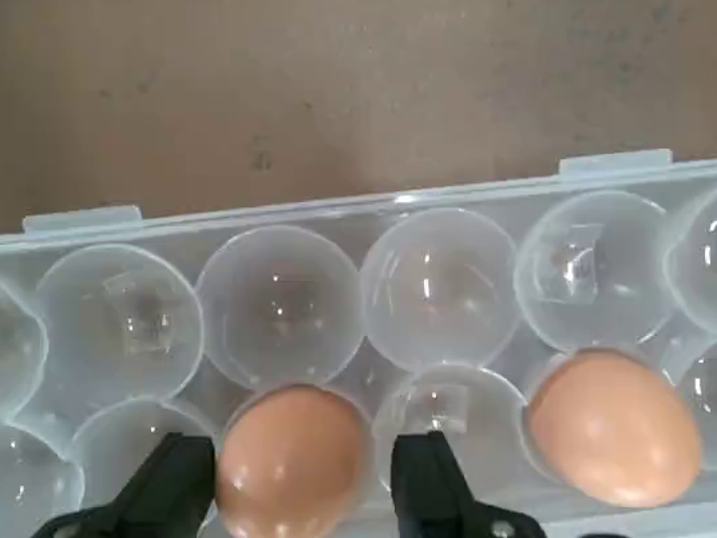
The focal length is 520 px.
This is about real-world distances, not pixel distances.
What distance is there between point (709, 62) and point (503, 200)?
0.306ft

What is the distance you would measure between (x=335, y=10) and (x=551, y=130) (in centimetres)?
8.0

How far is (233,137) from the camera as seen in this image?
6.56 inches

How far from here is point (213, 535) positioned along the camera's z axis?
16.5 centimetres

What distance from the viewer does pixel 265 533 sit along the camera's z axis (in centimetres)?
12.9

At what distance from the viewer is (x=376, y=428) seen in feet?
0.537

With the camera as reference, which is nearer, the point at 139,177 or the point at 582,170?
the point at 582,170

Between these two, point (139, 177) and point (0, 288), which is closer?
point (0, 288)

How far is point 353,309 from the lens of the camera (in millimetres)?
156

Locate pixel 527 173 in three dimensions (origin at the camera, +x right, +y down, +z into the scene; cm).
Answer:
(5.7, -3.2, 17.7)

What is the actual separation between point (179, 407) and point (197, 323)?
0.092 feet

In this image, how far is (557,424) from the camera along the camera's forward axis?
0.507 feet

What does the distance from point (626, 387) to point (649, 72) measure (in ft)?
0.338

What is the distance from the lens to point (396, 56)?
0.548ft

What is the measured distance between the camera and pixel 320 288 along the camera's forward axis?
15.8 centimetres

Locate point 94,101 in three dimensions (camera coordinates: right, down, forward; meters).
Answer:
(-0.083, -0.053, 0.161)

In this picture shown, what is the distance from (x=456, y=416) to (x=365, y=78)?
11.4 centimetres

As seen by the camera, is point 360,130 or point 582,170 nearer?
point 582,170

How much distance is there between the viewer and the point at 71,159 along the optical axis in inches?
6.44

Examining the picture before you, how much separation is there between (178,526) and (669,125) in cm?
18.9

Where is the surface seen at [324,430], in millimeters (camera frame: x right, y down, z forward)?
(-10, 45, 142)
